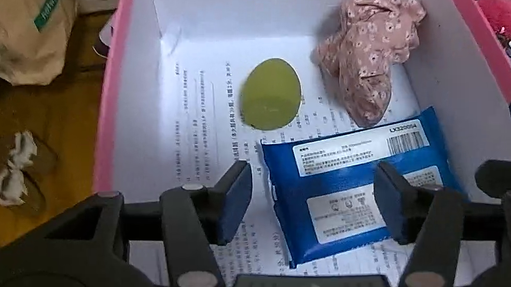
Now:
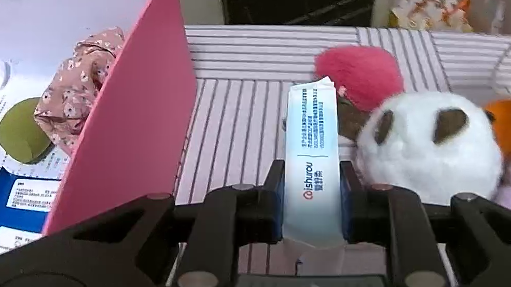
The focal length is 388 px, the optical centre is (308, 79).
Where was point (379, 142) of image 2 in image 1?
out of view
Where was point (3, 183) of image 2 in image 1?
[275, 155]
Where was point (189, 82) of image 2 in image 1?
hidden
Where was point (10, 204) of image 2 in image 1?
[303, 173]
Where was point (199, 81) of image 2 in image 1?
hidden
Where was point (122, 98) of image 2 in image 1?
[484, 52]
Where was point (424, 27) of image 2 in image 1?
out of view
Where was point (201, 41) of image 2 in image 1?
out of view
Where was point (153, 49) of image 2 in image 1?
[451, 10]
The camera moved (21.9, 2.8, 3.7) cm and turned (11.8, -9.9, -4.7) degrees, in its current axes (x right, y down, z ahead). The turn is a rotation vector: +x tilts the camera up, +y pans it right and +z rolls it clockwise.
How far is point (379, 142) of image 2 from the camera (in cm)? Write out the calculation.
Same point in image 1: out of view, so can't triangulate
Estimated depth ~ 19.7 cm
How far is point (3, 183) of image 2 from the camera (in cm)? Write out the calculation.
Same point in image 1: (275, 155)
Lens distortion: too large to triangulate
Estimated depth ~ 19.3 cm
